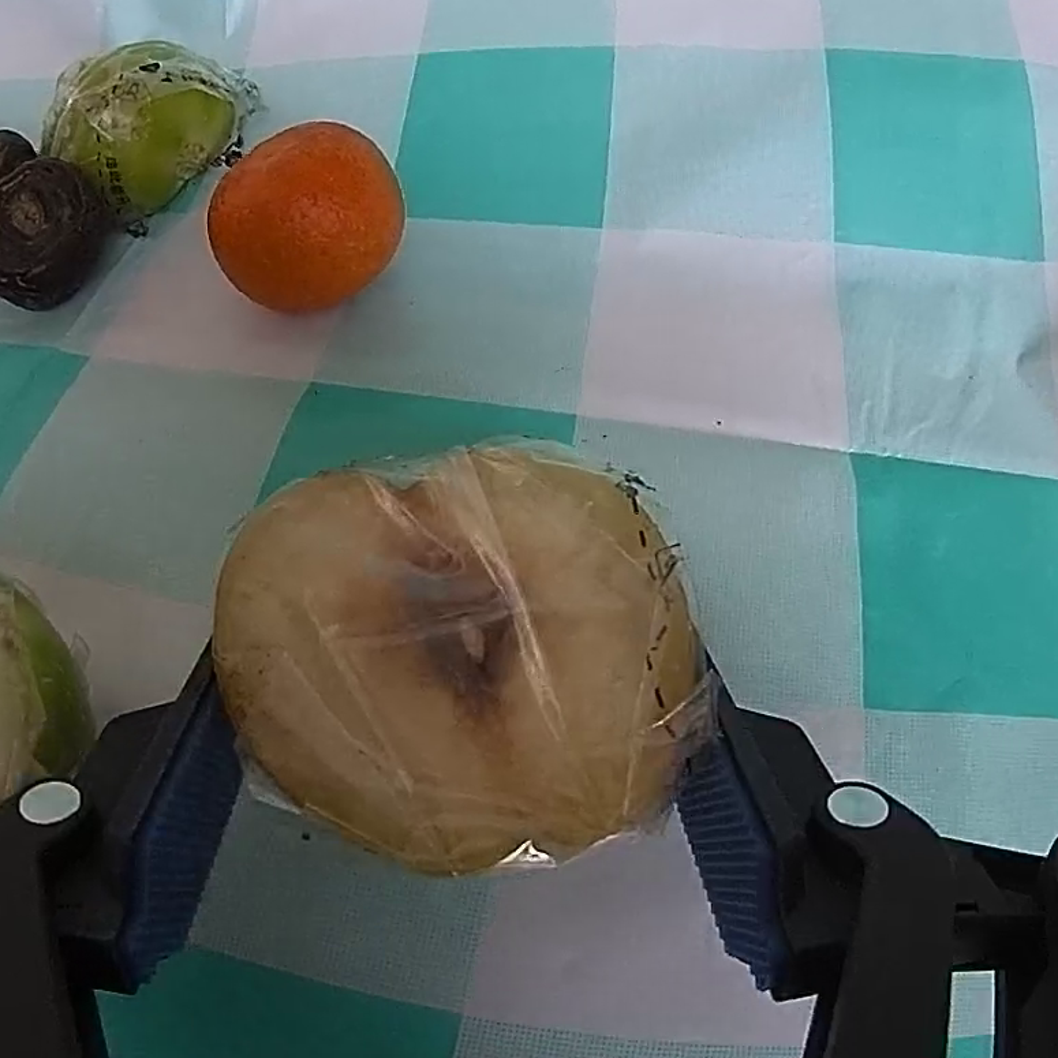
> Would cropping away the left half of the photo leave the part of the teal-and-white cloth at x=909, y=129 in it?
yes
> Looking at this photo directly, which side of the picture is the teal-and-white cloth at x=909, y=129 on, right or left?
right
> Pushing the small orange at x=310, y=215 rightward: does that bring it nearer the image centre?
yes
